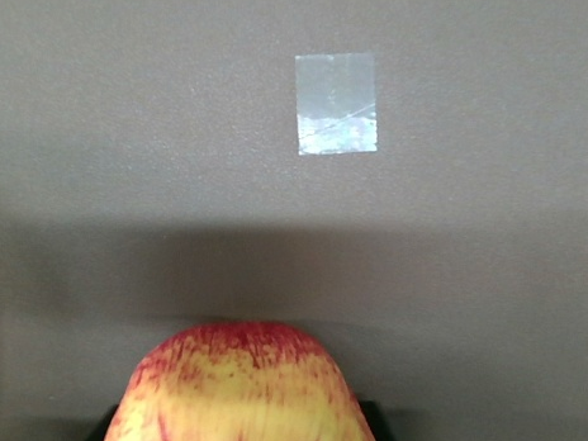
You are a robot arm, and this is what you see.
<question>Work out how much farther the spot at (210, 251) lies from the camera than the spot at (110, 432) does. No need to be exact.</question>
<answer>5 cm</answer>
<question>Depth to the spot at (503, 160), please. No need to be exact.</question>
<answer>16 cm</answer>
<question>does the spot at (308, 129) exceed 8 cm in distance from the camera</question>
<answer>yes</answer>
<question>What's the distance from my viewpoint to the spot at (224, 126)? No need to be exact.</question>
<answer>15 cm</answer>
